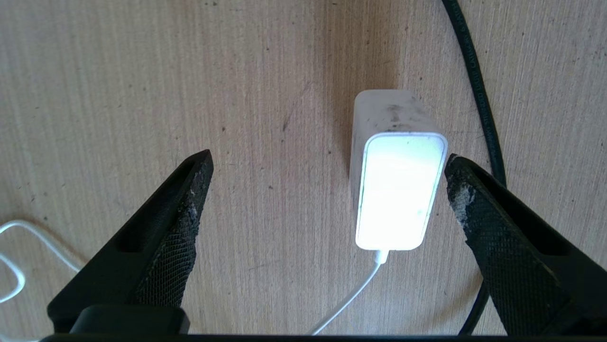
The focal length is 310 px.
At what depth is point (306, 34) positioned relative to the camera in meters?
0.15

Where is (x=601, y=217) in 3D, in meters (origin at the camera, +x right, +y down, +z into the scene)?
(0.166, 0.024, 0.170)

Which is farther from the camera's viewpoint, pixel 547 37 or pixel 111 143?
pixel 111 143

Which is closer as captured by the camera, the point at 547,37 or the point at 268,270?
the point at 547,37

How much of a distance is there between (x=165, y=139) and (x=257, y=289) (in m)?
0.11

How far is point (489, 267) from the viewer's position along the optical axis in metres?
0.09

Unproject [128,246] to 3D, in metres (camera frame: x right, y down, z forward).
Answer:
(-0.044, 0.018, 0.078)

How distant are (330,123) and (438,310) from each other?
13.7 cm

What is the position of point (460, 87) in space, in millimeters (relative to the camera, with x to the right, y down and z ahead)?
(80, -44, 155)

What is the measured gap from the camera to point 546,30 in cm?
14.5

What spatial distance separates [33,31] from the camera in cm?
16.0

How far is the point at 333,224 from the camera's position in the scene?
0.598 ft

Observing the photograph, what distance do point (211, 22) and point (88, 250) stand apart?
6.27 inches

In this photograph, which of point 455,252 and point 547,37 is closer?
point 547,37

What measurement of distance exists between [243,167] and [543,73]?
161mm

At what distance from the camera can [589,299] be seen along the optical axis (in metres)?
0.06

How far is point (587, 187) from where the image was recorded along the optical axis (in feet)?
0.54

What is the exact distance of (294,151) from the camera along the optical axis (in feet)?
0.56

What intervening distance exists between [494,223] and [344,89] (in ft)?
0.32

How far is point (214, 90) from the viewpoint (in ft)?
0.54

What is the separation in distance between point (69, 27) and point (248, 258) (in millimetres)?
158
